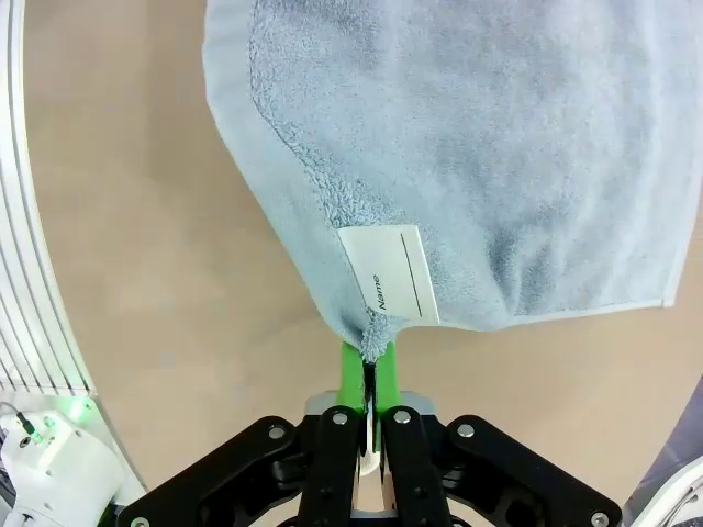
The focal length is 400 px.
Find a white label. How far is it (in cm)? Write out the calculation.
Location: (411, 295)
Opposite edges: (358, 283), (426, 266)
Apparent size = sqrt((426 - 358)**2 + (283 - 266)**2) = 70 px
Physical size ~ 2.6 cm
Depth = focal length * physical size / apparent size = 400 * 2.6 / 70 = 14.9 cm
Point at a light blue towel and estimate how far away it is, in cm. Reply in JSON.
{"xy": [523, 131], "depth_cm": 19.1}
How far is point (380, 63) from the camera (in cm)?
17.4
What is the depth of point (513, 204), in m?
0.208
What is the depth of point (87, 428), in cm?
41.3
